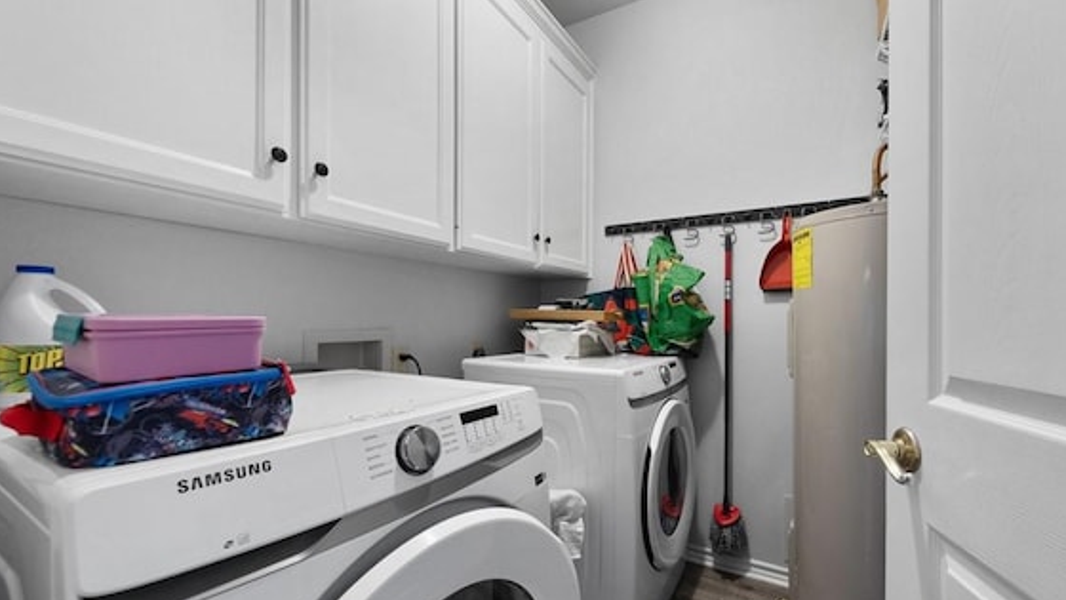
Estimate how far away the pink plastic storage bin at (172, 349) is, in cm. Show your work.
Endpoints: (55, 339), (263, 339)
Actual size: about 23.5 cm
Size in pixels = 263 - 55 = 208 px
Focal length: about 430 px
Depth = focal length * actual size / size in pixels = 430 * 23.5 / 208 = 48.6 cm
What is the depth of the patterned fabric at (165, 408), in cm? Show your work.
Endpoints: (0, 419), (294, 410)
Actual size: about 31.5 cm
Size in pixels = sqrt((294 - 0)^2 + (419 - 410)^2) = 294 px
Depth = focal length * actual size / size in pixels = 430 * 31.5 / 294 = 46.1 cm
